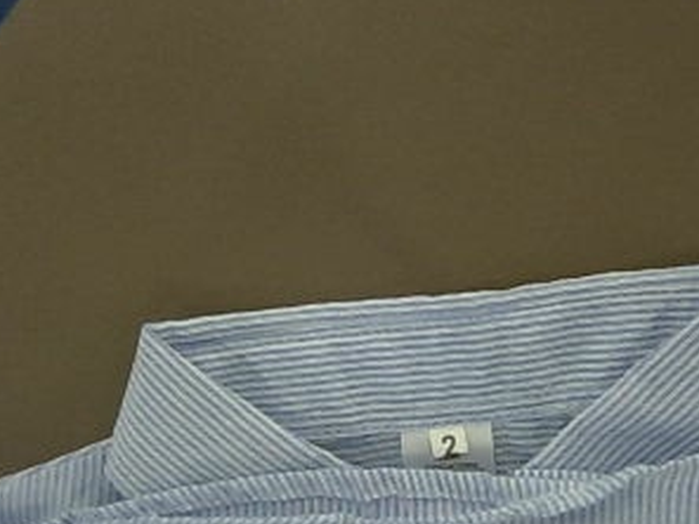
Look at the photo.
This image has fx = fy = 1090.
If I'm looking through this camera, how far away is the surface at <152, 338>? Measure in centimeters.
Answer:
29.4cm
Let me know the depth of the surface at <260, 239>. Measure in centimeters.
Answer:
30.3cm
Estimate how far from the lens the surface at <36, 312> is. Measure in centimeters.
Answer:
30.8cm
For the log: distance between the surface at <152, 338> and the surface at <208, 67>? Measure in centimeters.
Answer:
7.6cm
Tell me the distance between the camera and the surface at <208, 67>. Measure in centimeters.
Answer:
30.1cm
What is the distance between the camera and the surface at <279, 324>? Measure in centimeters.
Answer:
30.1cm
